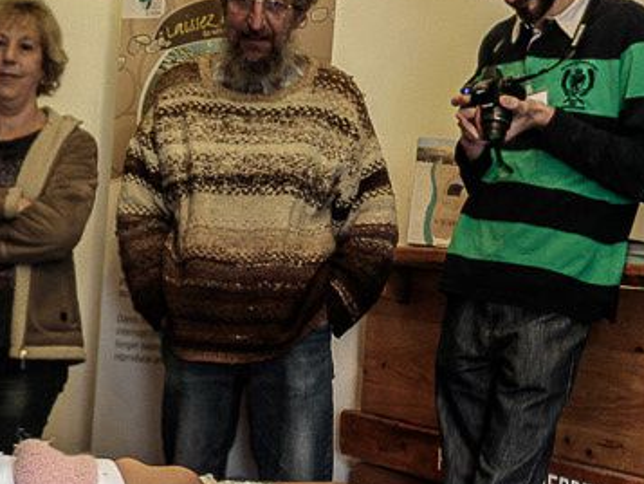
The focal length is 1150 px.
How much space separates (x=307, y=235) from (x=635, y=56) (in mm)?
831

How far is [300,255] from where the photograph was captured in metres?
2.84

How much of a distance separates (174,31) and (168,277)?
113cm

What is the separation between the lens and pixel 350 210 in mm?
2910

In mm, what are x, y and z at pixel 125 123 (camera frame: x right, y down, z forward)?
(-660, -391, 3743)

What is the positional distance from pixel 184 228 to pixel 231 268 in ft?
0.51

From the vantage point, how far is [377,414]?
3.73 meters

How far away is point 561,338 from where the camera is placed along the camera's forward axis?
9.12 feet

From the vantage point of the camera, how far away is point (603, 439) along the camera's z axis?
323 cm

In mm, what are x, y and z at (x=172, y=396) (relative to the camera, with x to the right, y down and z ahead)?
(-402, 397, 2994)

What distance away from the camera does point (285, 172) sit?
2.84 meters

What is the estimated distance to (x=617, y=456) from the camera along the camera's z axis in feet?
10.5

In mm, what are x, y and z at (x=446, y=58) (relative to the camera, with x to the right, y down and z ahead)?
(389, -628, 4048)

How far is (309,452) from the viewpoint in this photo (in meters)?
2.99

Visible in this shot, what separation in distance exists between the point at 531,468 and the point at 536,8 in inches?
41.3

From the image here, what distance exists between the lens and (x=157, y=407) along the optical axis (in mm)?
3849

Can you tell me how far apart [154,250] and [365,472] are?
1.27 m
